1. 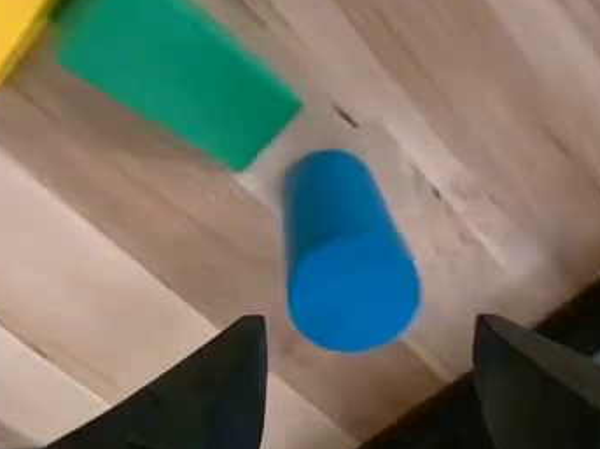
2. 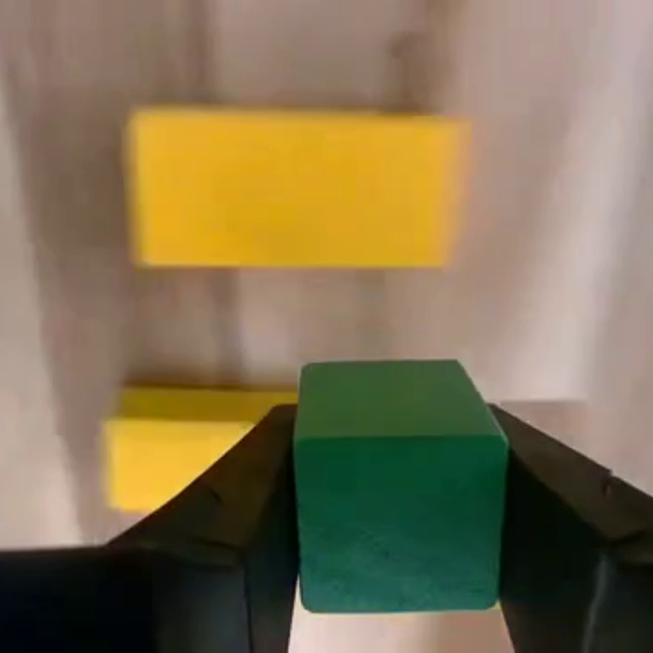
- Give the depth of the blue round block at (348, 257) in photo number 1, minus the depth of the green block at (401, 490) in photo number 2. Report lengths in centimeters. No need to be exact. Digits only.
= 5
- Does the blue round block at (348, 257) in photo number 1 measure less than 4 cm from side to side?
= Yep
